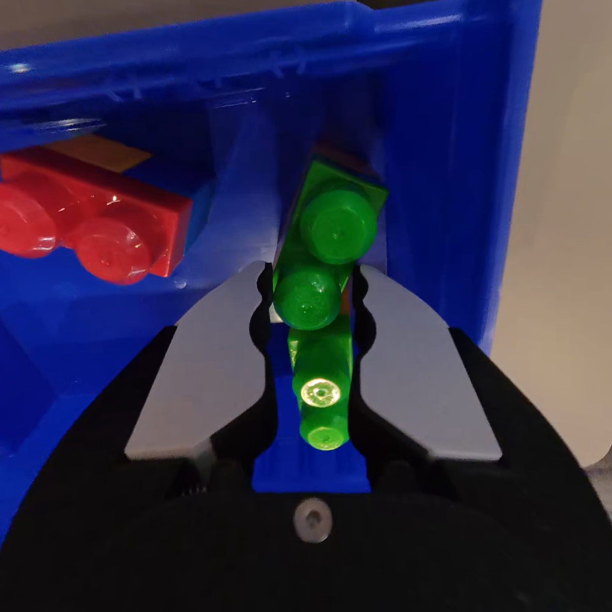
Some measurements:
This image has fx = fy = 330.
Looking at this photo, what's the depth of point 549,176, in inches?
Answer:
It's roughly 6.7 inches from the lens.
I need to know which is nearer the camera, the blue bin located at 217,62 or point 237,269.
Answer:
I'd say the blue bin located at 217,62.
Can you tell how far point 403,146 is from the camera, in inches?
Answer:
Point 403,146 sits about 5.3 inches away.
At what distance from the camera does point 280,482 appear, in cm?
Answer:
Roughly 20.0 centimeters from the viewpoint.
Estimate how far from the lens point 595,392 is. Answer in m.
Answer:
Roughly 0.259 meters.
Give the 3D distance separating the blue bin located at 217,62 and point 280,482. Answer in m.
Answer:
roughly 0.202 meters
